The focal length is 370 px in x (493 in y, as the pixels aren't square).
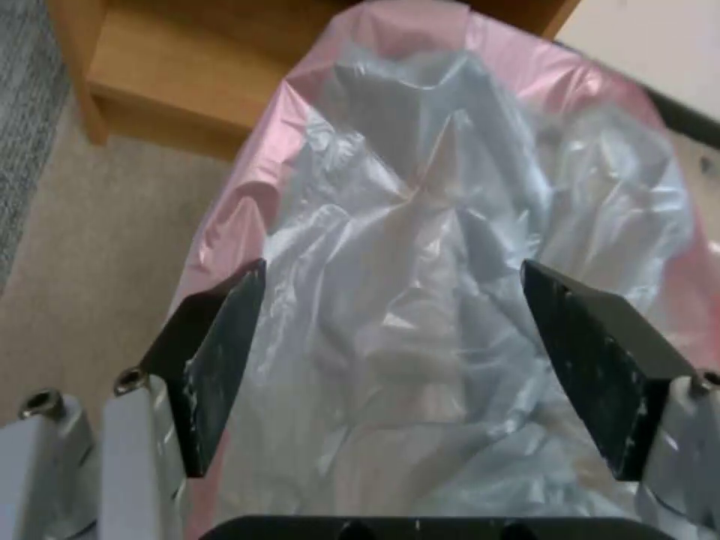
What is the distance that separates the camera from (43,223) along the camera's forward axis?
1.113 feet

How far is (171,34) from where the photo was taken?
1.224 ft

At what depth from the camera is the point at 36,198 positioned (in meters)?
0.343

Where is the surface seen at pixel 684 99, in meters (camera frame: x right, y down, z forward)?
(0.765, -0.307, 0.864)

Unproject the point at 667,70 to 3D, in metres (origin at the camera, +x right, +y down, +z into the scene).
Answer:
(0.670, -0.331, 0.800)

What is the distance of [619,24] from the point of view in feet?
2.343

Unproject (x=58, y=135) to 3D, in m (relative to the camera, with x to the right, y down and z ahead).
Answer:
(-0.309, -0.104, 0.368)

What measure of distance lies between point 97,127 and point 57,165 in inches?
1.87

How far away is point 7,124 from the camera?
0.355 m

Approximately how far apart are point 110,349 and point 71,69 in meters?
0.188

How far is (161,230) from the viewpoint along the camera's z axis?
14.86 inches

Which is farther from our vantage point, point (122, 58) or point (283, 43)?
point (283, 43)

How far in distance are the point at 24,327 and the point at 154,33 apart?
0.778 ft

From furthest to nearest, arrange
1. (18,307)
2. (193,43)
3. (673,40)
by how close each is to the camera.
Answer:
(673,40) > (193,43) > (18,307)

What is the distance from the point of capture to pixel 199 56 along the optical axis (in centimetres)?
37.6

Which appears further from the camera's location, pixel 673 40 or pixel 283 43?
pixel 673 40

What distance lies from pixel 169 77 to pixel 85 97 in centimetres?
7.5

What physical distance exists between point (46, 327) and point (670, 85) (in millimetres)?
1161

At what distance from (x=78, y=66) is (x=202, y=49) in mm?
111

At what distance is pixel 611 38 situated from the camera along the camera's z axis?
736mm

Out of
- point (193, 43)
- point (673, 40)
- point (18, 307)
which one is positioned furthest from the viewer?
point (673, 40)

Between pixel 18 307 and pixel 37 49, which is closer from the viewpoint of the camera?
pixel 18 307

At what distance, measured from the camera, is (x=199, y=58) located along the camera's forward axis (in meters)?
0.376
